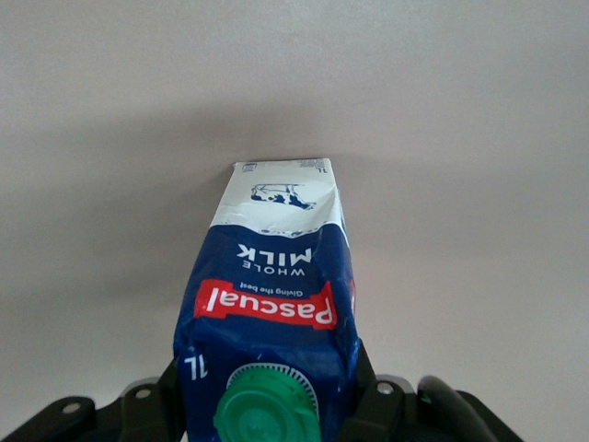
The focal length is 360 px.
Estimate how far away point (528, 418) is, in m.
0.434
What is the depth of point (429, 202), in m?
0.310
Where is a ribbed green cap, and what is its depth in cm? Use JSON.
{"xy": [267, 408], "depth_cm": 10.8}
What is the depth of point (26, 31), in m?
0.241
